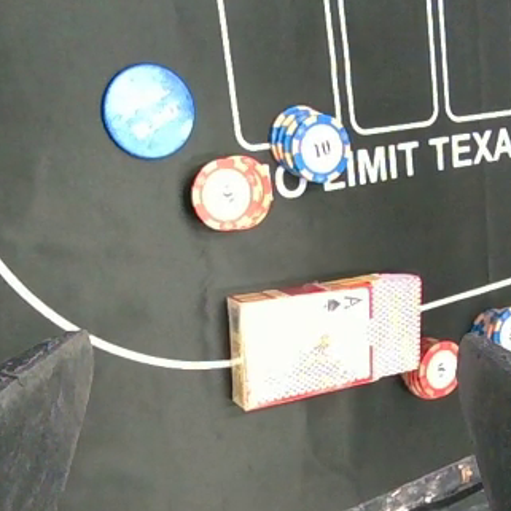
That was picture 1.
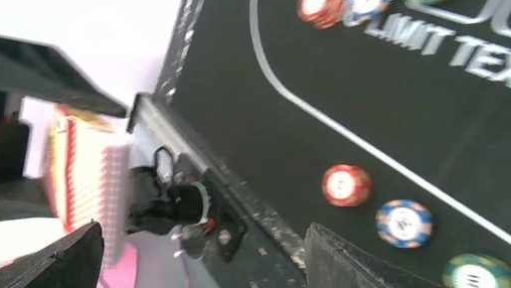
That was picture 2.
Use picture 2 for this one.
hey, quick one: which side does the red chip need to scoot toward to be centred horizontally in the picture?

left

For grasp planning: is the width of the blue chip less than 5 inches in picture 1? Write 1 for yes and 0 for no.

1

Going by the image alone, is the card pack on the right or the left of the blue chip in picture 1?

right

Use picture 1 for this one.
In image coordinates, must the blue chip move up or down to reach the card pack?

down

